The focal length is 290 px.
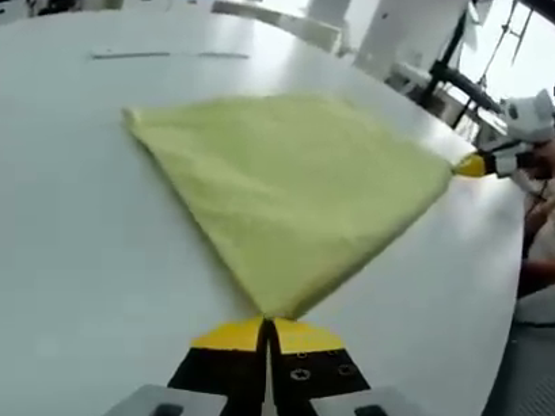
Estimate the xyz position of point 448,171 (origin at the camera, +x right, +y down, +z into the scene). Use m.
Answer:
(0.262, -0.054, 0.383)

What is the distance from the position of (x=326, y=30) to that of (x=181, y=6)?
5.727ft

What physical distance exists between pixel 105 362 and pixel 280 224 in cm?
13.4

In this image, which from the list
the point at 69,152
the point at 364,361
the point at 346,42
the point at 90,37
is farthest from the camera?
the point at 346,42

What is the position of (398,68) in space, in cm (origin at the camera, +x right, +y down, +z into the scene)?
(101.5, -114.7, 204.0)

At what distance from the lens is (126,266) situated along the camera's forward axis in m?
0.14

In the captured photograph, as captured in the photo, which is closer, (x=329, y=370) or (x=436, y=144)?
(x=329, y=370)

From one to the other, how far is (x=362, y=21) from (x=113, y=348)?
459.2cm

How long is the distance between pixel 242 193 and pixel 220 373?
0.14 meters

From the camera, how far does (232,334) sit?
0.10 metres

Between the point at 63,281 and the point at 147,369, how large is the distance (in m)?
0.07

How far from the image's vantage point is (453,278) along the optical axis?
0.21 m

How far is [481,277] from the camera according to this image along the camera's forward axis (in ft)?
0.72

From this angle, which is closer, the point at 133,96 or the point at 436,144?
the point at 133,96

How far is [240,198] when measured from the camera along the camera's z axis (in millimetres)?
194

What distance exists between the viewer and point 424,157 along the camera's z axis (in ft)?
1.24

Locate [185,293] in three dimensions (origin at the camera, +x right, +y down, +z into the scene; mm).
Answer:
(-48, 45, 140)

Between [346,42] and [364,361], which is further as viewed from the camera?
[346,42]

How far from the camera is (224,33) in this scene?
24.52 inches

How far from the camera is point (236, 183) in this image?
0.20m

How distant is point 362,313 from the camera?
0.16 metres

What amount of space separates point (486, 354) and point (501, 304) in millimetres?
72

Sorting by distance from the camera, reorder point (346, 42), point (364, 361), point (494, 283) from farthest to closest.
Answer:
point (346, 42), point (494, 283), point (364, 361)
